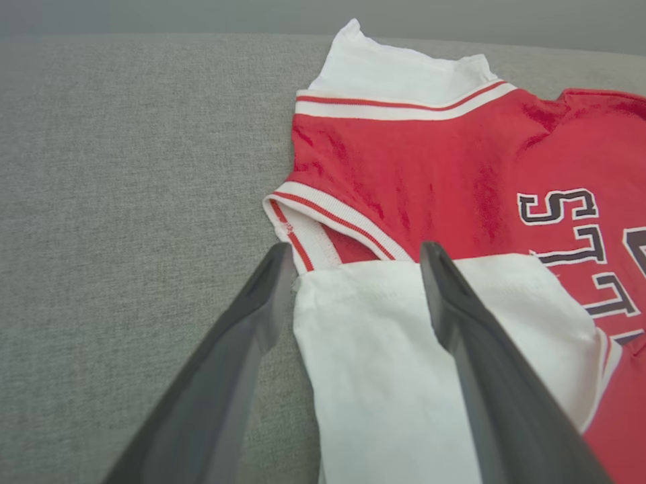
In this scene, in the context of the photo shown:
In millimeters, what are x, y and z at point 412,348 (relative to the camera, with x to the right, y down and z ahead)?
(41, 48, 148)

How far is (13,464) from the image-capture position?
0.121m

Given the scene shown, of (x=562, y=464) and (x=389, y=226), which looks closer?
(x=562, y=464)

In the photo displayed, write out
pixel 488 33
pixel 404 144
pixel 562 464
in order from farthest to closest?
1. pixel 488 33
2. pixel 404 144
3. pixel 562 464

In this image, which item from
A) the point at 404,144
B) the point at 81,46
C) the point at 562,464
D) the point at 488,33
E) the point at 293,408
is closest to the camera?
the point at 562,464

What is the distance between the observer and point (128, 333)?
0.144 metres

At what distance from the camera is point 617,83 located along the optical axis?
0.309 m

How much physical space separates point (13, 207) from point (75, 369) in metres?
0.090

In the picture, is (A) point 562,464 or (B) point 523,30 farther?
(B) point 523,30

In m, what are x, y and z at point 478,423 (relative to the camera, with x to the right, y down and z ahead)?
(0.032, 0.037, 0.066)

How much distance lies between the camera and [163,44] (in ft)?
0.792

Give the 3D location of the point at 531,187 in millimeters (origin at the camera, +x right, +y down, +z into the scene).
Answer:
(138, -36, 205)

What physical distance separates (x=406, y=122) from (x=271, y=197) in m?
0.105

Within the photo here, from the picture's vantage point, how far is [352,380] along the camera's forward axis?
5.67 inches

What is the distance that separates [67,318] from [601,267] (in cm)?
27.9

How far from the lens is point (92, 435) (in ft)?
0.420

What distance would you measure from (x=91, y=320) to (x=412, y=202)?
0.166m

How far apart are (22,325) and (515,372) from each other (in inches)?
7.18

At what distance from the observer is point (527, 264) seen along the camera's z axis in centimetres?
15.8

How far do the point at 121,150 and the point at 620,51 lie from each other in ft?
2.732

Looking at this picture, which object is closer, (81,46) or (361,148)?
(361,148)

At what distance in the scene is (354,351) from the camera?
0.148 meters

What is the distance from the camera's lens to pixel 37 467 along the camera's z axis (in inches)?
4.80
